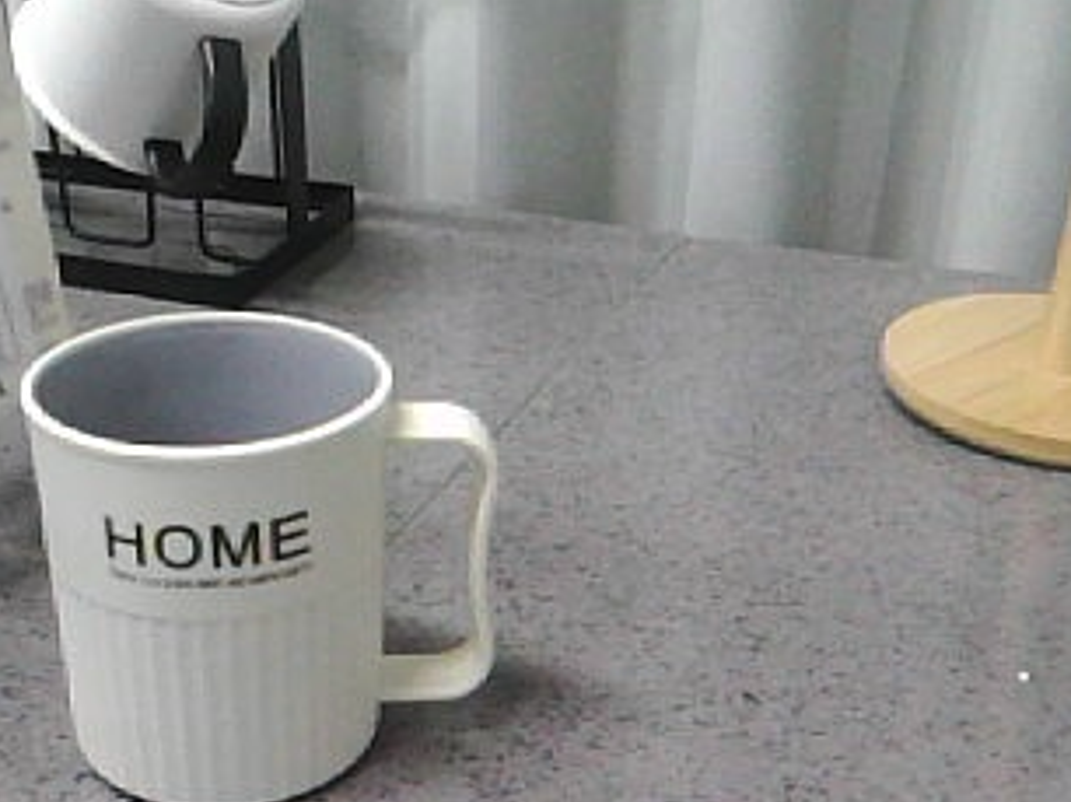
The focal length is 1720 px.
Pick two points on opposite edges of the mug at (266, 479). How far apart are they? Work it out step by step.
True size ≈ 11.5 cm
Opposite edges: (241, 312), (314, 787)
Size in pixels = √((314 - 241)² + (787 - 312)²) = 481 px
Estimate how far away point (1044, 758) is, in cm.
42.7
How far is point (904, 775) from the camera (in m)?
0.421
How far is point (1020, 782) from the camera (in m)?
0.418
